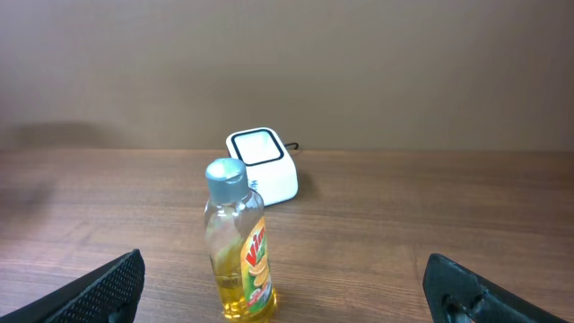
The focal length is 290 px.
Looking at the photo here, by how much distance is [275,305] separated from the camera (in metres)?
0.296

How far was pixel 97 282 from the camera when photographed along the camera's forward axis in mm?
72

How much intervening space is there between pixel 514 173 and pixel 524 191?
0.057m

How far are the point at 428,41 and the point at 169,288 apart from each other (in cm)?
54.3

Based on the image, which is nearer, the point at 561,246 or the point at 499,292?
the point at 499,292

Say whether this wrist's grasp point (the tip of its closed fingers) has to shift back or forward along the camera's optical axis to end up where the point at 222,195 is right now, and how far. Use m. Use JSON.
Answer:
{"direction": "forward", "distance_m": 0.126}

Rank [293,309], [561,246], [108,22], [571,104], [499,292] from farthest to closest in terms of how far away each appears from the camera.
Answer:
[108,22] > [571,104] > [561,246] > [293,309] > [499,292]

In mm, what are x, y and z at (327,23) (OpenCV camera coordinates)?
(78, -244, 515)

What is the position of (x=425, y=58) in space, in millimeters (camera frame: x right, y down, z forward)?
(251, -181, 512)

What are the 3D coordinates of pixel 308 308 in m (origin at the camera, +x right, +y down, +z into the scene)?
(0.024, 0.148, 0.291)

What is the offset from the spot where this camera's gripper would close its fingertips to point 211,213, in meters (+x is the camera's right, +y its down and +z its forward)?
(-0.058, 0.007, 0.138)

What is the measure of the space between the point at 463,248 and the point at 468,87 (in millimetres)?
317

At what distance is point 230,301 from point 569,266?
0.361 metres

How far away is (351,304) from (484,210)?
0.838ft

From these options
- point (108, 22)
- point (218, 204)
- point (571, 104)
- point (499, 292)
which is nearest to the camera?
point (499, 292)

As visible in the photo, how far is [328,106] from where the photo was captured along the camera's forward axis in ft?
1.921

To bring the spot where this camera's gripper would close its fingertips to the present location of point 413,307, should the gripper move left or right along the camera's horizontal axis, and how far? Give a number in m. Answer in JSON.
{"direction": "right", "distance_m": 0.128}

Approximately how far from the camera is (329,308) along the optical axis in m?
0.289

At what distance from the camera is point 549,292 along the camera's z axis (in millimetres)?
287

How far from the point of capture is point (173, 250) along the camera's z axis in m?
0.382

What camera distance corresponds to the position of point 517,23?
0.463 m

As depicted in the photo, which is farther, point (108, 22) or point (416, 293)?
point (108, 22)

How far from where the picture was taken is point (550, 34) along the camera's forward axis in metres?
0.462

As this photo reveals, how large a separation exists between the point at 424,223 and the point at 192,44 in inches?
20.66

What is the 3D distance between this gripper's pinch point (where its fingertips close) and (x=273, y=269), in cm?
26.3

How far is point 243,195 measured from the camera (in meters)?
0.227

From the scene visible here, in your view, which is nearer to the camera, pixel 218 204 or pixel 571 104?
pixel 218 204
